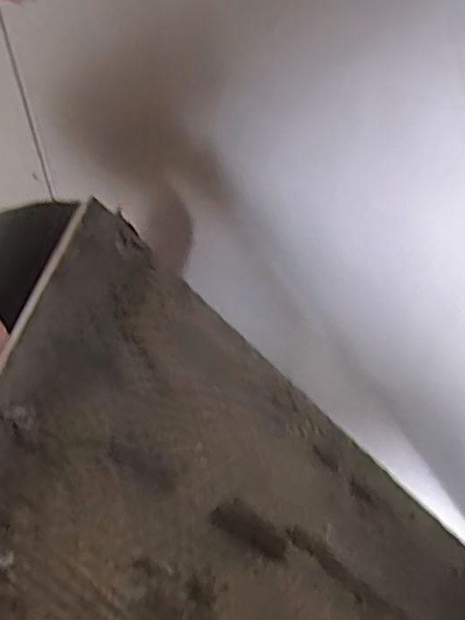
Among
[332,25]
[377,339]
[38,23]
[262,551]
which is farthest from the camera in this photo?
[377,339]

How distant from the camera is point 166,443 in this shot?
37.0cm

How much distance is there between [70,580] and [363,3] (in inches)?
12.57

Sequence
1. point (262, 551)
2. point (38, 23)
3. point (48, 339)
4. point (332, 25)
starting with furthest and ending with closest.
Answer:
point (38, 23) > point (262, 551) > point (332, 25) > point (48, 339)

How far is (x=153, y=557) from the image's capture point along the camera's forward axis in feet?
1.11

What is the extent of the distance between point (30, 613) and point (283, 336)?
0.34 metres

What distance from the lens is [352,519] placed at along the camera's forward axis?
492 millimetres

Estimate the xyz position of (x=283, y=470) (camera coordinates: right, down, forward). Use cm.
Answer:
(3.5, 10.9, 44.2)

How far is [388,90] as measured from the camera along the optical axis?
14.86 inches

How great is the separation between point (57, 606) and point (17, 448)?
0.07 m

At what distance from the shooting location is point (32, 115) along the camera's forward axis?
1.720 feet

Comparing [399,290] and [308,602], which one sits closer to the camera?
[308,602]

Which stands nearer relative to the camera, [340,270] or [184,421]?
[184,421]

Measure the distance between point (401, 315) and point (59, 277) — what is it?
0.27 meters

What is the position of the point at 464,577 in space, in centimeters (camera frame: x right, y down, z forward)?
(21.7, 25.1, 60.8)

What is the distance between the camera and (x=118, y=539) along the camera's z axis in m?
0.33

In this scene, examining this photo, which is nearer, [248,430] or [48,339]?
[48,339]

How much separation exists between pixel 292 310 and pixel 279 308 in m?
0.01

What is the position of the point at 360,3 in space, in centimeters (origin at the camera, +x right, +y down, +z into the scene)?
(6.5, -15.6, 34.2)

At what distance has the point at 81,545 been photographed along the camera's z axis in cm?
30.8

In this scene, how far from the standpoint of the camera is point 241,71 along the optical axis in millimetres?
419

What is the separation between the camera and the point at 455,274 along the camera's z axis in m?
0.45

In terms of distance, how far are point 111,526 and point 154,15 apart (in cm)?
30.7
